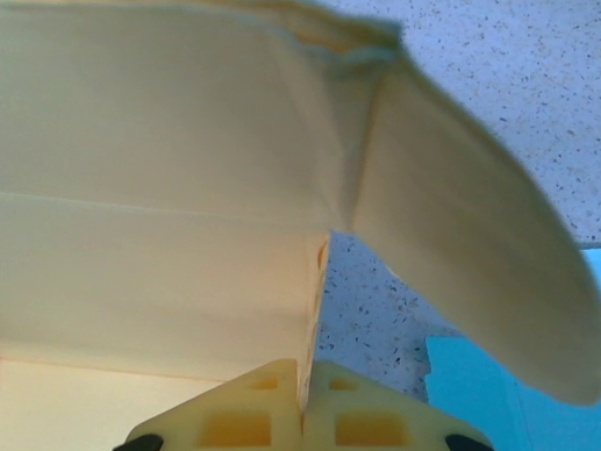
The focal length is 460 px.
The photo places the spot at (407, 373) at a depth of 0.21 m.
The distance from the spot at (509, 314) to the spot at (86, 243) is 0.09 m.
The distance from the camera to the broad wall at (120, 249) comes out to 0.10 m.
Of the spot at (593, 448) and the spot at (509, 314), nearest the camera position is the spot at (509, 314).
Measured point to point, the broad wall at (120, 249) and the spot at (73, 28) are 0.06 m apart.
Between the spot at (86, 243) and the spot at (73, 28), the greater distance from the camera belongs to the spot at (86, 243).
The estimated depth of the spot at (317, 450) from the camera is 0.06 m.
